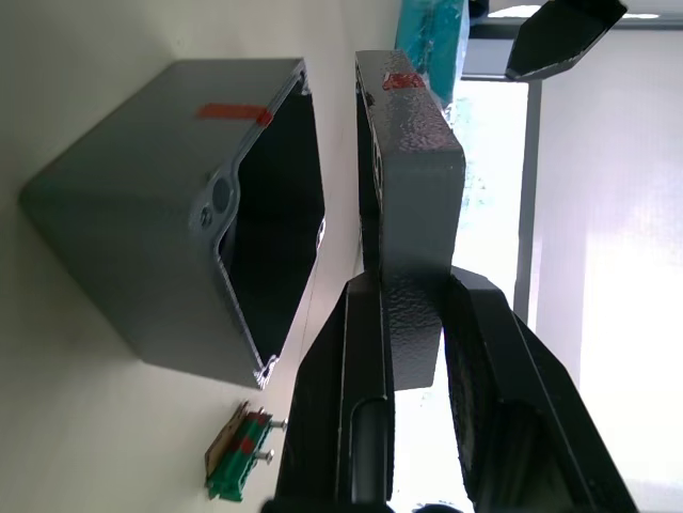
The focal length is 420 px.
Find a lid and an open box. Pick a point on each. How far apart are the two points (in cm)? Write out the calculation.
Lid: pixel (411, 160), depth ≈ 7.6 cm
Open box: pixel (160, 235), depth ≈ 8.3 cm
Offset across the image ≈ 5.0 cm
Depth offset = 8.3 − 7.6 = 0.7 cm
Straight-line distance = √(offset across the image² + depth offset²) = √(5.0² + 0.7²) = 5.0 cm
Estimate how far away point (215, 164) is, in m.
0.09
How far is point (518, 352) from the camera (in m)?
0.07
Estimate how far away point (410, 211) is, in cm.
8.0
